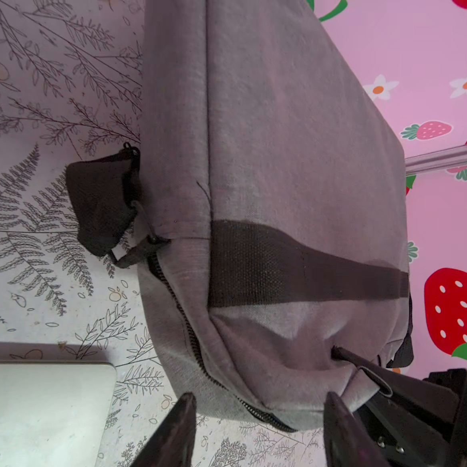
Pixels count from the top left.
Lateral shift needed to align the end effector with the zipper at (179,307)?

Left 3.9 centimeters.

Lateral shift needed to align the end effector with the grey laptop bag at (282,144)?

Right 1.2 centimeters.

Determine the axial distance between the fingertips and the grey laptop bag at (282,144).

11.8 centimeters.

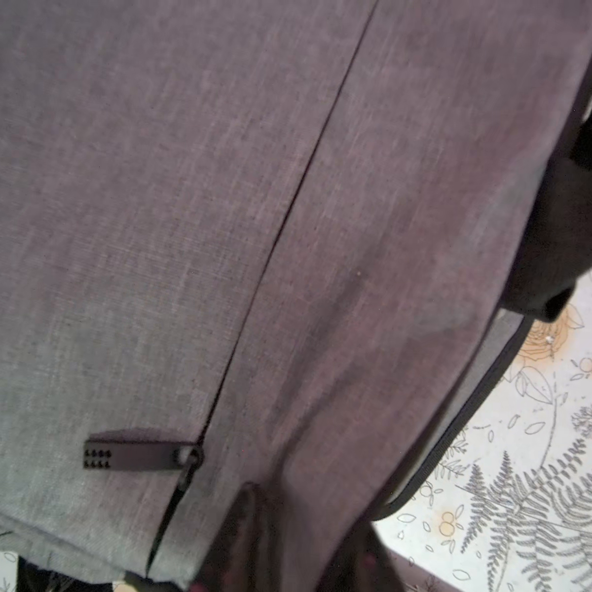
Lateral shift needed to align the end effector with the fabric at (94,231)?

Left 6.2 centimeters.

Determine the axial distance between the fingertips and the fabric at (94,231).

3.7 centimeters.

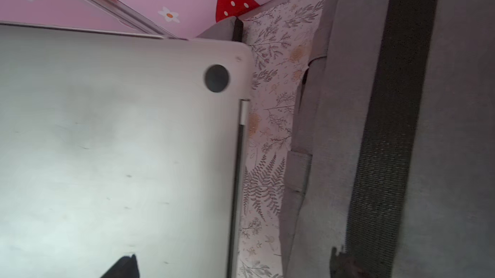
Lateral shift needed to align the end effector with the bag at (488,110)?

Right 15.8 centimeters.

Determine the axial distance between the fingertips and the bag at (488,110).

7.9 centimeters.

